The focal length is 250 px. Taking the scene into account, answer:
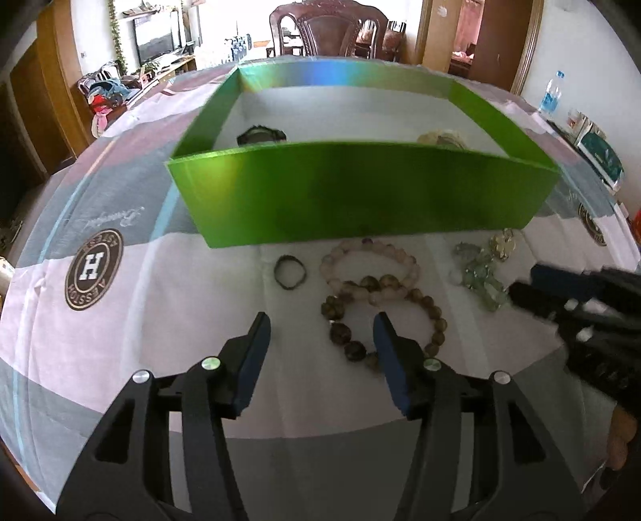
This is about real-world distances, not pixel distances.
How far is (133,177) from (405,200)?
276 millimetres

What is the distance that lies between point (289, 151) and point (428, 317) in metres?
0.118

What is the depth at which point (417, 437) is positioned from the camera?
9.4 cm

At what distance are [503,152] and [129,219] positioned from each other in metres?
0.369

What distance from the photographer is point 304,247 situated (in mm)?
159

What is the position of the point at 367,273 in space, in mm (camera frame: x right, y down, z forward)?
(28, 12, 150)

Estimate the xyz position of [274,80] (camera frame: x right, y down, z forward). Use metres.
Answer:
(-0.054, -0.198, 0.227)

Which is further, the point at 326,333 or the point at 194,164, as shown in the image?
the point at 326,333

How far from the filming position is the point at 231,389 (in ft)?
0.217

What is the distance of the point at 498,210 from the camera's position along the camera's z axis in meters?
0.152

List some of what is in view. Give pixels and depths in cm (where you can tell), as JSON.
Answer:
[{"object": "bench", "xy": [200, 312], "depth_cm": 13.1}, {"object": "pink bracelet", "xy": [371, 264]}]

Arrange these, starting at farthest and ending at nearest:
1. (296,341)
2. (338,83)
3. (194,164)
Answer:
(338,83), (296,341), (194,164)

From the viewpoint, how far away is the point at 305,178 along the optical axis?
0.117 meters

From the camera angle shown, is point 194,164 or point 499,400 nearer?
point 499,400

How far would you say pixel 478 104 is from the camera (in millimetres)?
202

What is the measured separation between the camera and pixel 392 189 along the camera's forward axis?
0.420 ft

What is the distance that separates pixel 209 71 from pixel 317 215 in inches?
24.83

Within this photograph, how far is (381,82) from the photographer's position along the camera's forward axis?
0.239m
